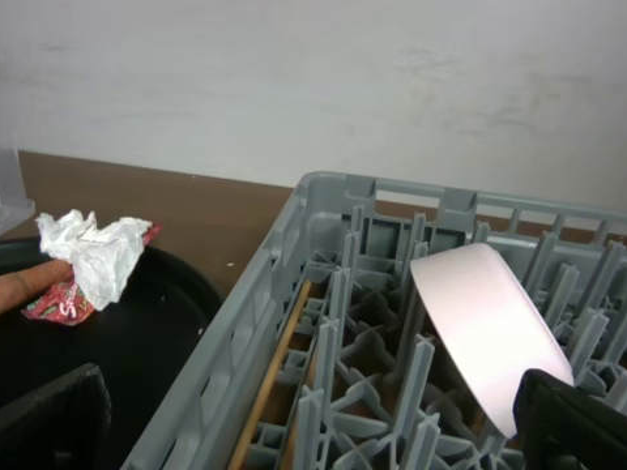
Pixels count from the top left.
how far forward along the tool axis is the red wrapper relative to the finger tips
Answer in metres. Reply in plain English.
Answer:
The gripper's remaining advance to be level with the red wrapper is 0.23 m.
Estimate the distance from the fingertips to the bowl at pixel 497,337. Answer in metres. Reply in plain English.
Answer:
The straight-line distance between the gripper tips and the bowl at pixel 497,337 is 0.17 m.
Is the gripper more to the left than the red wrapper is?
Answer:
no
